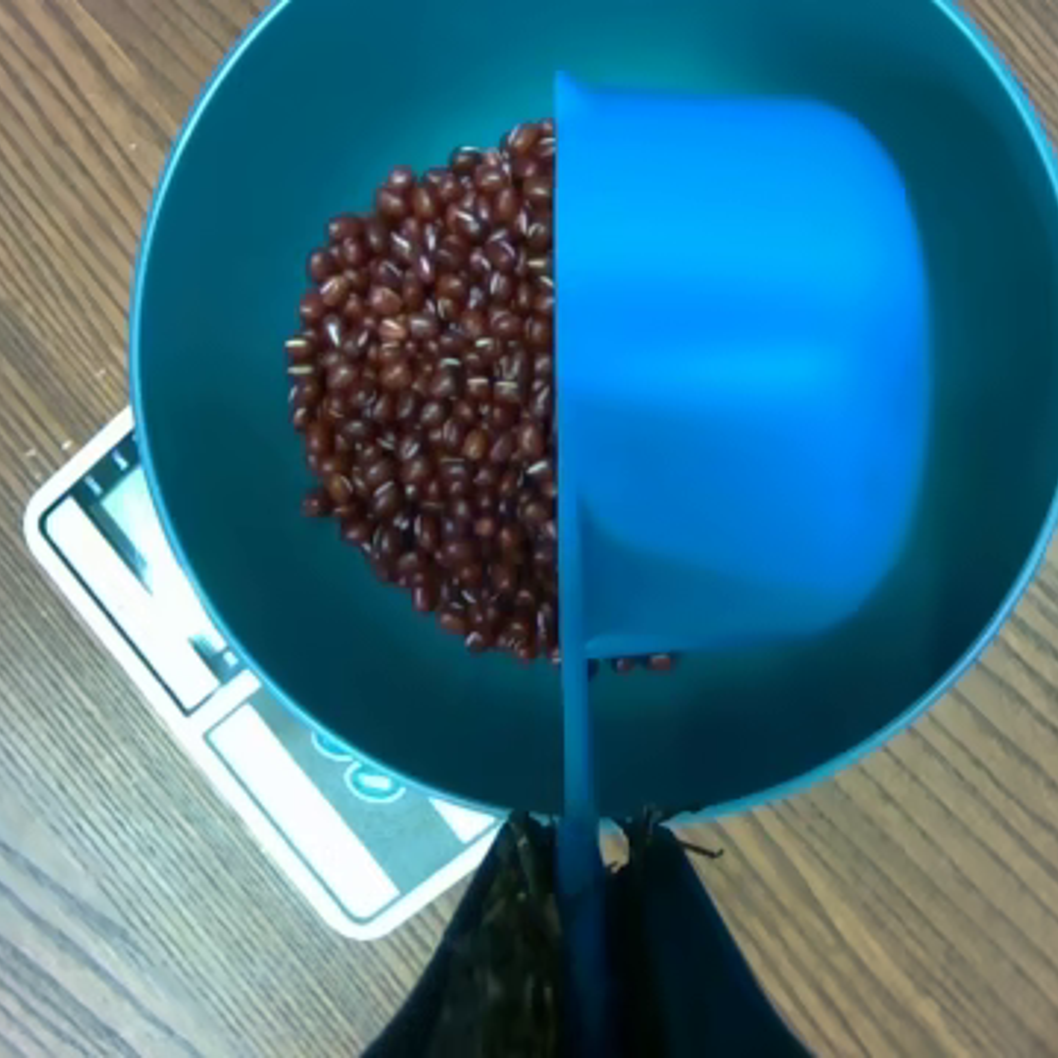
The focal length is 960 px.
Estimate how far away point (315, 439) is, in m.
0.209
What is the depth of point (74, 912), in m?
0.275
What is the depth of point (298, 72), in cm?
17.9
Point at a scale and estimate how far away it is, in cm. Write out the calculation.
Location: (365, 839)
Endpoints: (54, 473), (433, 895)
Apparent size = √((433 - 54)² + (895 - 473)²) = 567 px
Actual size ≈ 15.4 cm
Depth = focal length × actual size / apparent size = 960 × 15.4 / 567 = 26.1 cm
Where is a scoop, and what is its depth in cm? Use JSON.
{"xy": [745, 321], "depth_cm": 17.8}
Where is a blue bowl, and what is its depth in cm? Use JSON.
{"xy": [360, 86], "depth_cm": 19.2}
